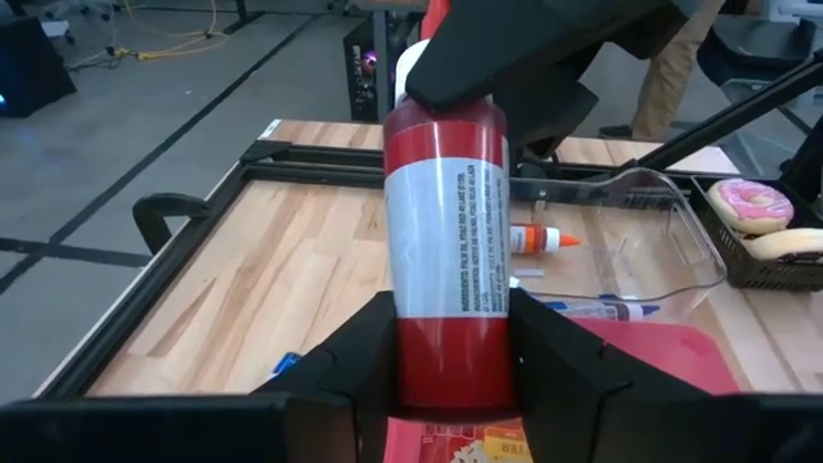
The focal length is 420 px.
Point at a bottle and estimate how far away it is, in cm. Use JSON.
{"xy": [444, 147], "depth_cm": 10.1}
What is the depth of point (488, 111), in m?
0.107
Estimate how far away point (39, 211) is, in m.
2.070
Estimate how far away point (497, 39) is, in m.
0.099
